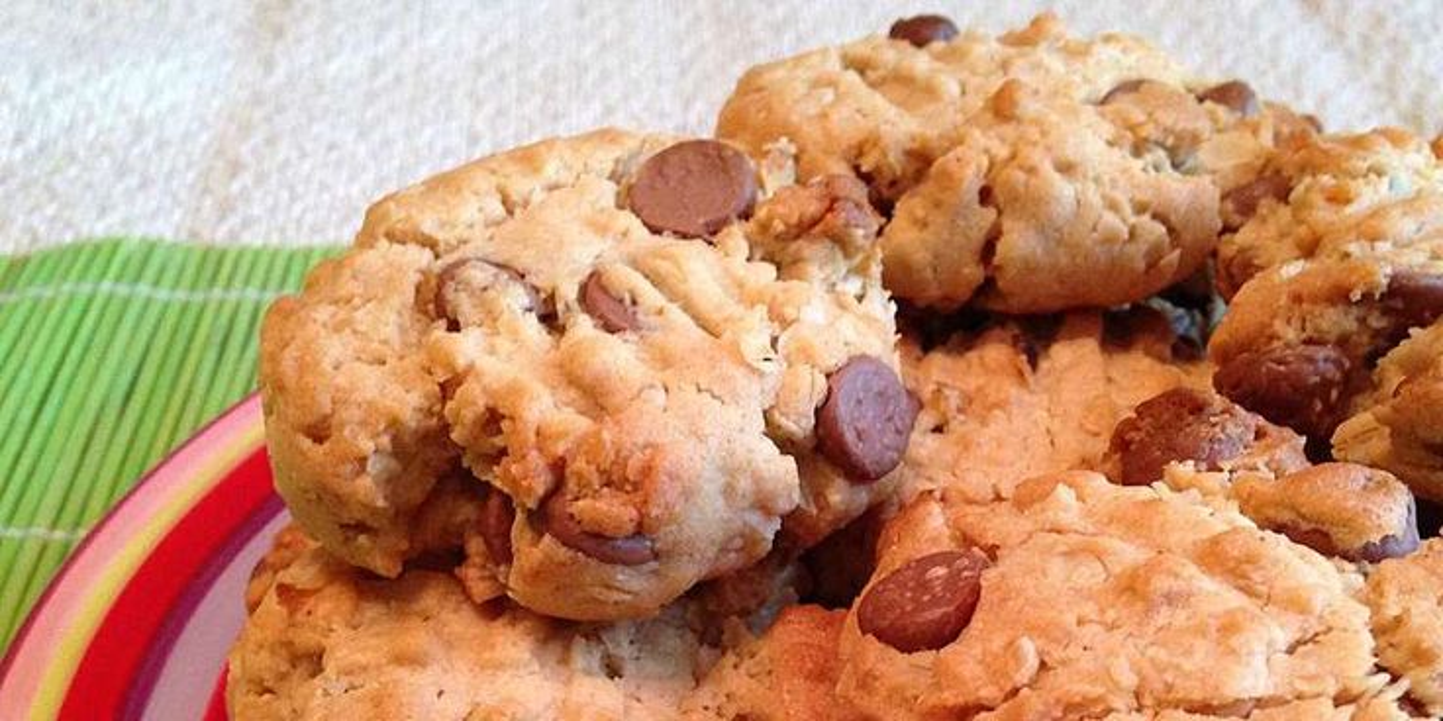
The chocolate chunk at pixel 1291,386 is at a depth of 0.24 m.
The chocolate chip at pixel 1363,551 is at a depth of 0.22 m.
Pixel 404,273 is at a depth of 0.25 m.
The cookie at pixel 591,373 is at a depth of 0.23 m.
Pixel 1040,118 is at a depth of 0.26 m.
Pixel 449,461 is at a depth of 0.24 m.
